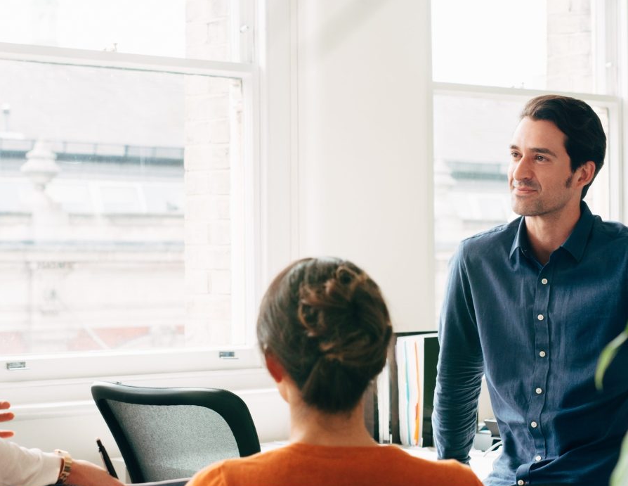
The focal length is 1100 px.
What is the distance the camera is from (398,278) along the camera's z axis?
358cm

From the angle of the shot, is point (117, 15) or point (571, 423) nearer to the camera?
point (571, 423)

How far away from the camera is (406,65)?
3.61 metres

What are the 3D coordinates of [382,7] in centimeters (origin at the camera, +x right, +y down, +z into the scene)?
(19, -67, 315)

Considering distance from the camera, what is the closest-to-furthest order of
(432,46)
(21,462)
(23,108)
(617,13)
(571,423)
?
(617,13) < (21,462) < (571,423) < (23,108) < (432,46)

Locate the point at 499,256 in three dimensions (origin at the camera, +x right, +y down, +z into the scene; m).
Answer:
(0.38, 0.03, 2.26)

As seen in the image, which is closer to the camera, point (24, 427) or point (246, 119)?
point (24, 427)

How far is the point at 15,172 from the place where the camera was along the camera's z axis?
121 inches

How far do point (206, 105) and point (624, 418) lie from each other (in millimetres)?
1852

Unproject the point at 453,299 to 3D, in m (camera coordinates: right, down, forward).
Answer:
(0.30, 0.12, 2.36)

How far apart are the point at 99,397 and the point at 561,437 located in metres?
0.98

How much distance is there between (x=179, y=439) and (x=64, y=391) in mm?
946

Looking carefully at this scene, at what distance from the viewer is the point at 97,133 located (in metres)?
3.25

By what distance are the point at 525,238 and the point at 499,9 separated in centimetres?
207

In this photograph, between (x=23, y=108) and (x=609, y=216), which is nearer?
(x=23, y=108)

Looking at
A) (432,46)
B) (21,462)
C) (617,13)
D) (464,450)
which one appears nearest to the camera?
(617,13)

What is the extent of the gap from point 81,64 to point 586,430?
6.10 ft

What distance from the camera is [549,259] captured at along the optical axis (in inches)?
85.6

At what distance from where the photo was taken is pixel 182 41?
3423 millimetres

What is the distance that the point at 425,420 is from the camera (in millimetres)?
3015

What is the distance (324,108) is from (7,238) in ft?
3.51

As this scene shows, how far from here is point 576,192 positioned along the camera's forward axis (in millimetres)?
2232

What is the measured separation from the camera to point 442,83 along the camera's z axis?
3.90 metres
